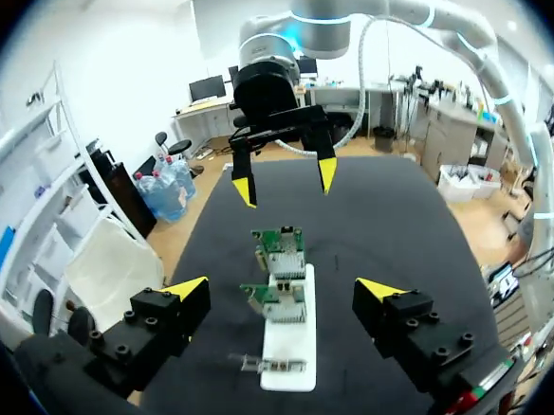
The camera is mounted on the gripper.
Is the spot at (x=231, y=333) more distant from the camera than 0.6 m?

nope

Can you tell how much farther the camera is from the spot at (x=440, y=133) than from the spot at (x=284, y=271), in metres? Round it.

approx. 1.00 m

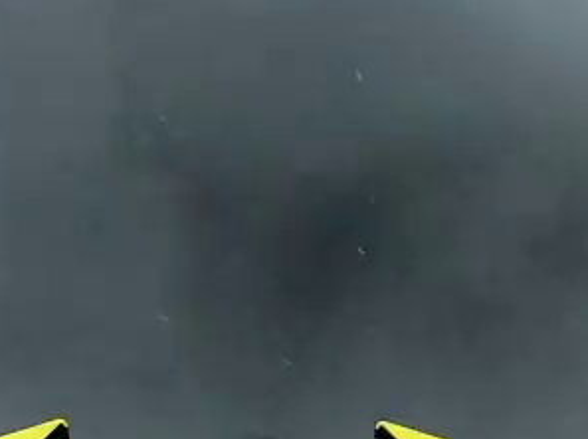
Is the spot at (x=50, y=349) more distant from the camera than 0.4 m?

nope

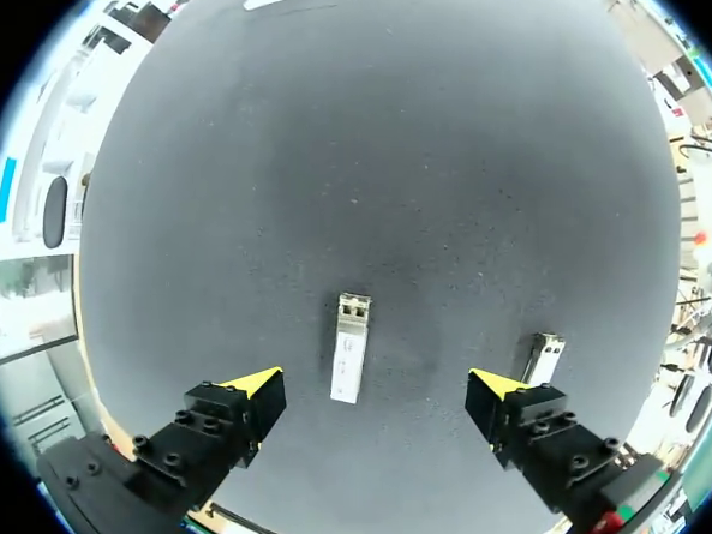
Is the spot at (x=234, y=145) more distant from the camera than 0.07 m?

yep

